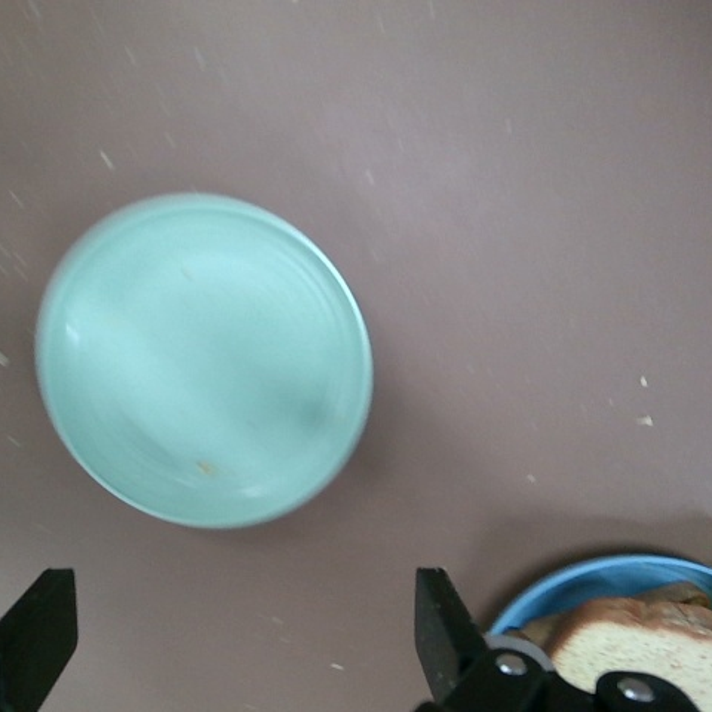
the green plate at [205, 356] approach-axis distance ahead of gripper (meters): 0.201
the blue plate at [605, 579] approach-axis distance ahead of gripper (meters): 0.190
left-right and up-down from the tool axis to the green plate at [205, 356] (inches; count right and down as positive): [-1.5, -1.9]
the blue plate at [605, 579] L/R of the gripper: right
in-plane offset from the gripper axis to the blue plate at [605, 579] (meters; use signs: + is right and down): [0.214, 0.092]
